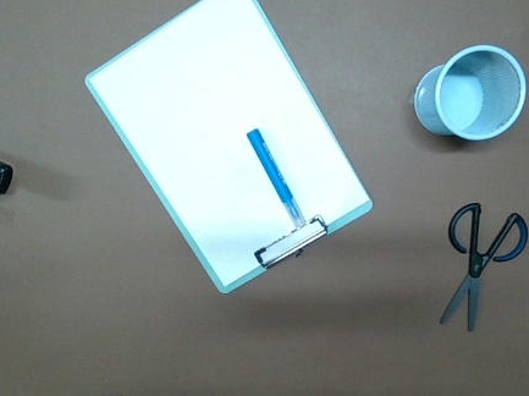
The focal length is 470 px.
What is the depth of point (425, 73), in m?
0.55
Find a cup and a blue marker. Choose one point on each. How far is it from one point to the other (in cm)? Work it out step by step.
Cup: pixel (470, 98), depth ≈ 54.8 cm
Blue marker: pixel (253, 135), depth ≈ 55.2 cm
Gap across the image ≈ 25.7 cm
Depth gap = 55.2 - 54.8 = 0.4 cm
Total distance = sqrt(gap across the image^2 + depth gap^2) = sqrt(25.7^2 + 0.4^2) = 25.7 cm
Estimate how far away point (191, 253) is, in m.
0.60
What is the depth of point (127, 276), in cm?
60.3
